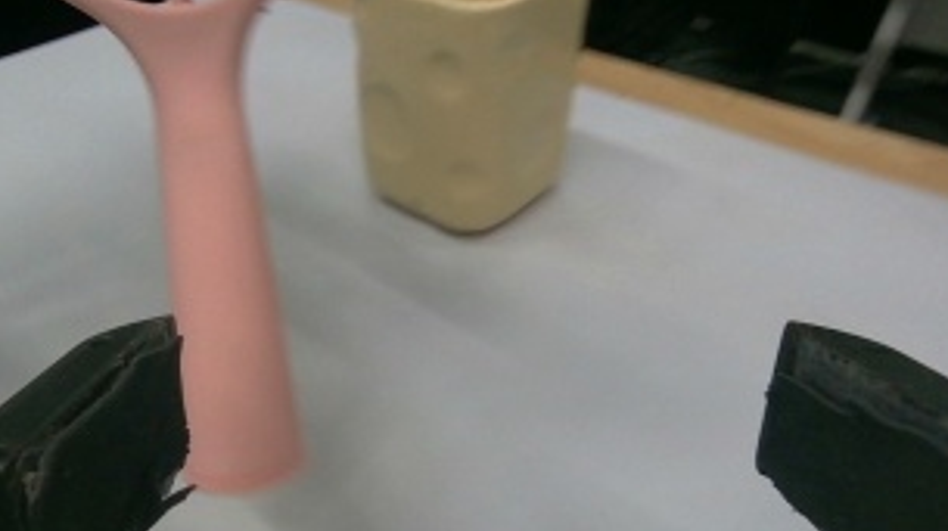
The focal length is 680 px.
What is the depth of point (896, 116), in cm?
162.5
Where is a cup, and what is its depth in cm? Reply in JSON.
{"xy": [470, 10], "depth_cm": 25.0}
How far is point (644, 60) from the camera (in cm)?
188.3
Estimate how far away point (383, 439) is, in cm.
24.3
